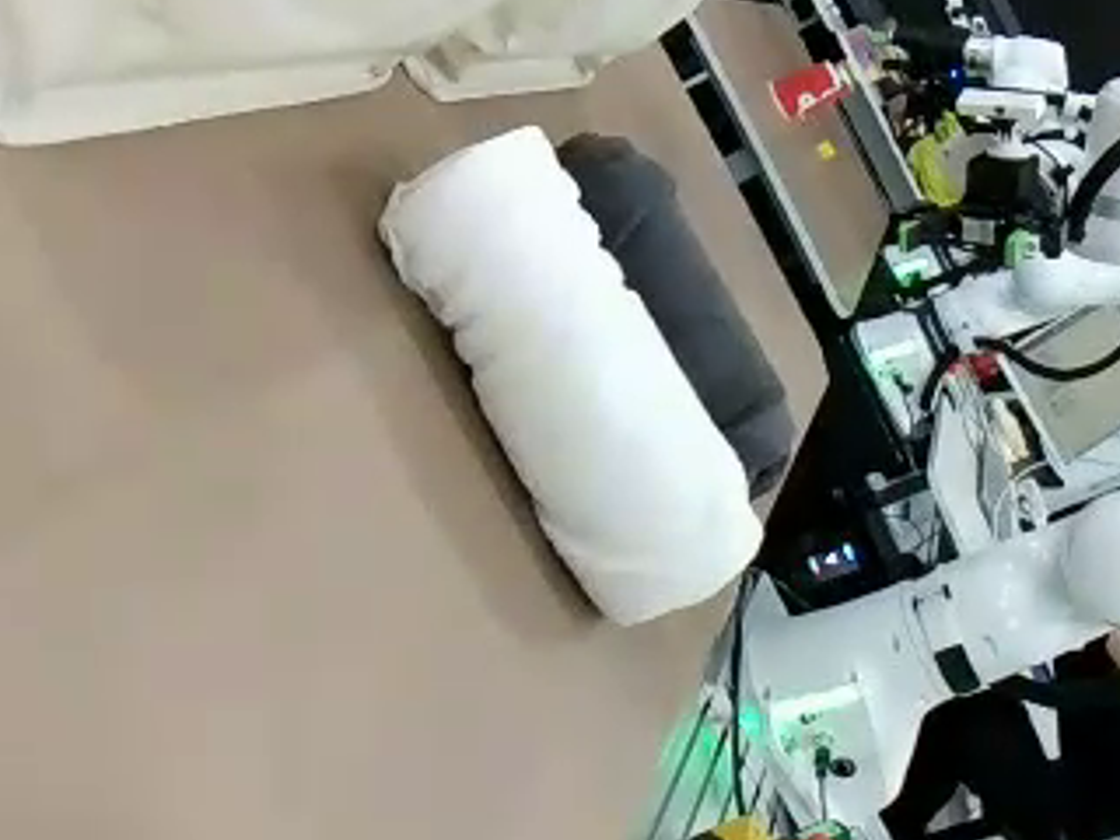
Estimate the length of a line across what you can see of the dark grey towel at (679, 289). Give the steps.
Actual span ≈ 20.6 cm
Edge pixels: (596, 133), (779, 475)
Apparent span = sqrt((779 - 596)^2 + (475 - 133)^2) = 388 px
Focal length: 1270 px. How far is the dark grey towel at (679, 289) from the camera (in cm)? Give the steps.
Distance from the camera = focal length * actual span / apparent span = 1270 * 20.6 / 388 = 67.4 cm
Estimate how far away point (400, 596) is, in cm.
42.9
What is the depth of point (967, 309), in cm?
212.0
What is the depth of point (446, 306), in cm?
50.3
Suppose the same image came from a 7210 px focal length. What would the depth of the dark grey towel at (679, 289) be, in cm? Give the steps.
Distance from the camera = focal length * actual span / apparent span = 7210 * 20.6 / 388 = 382.8 cm
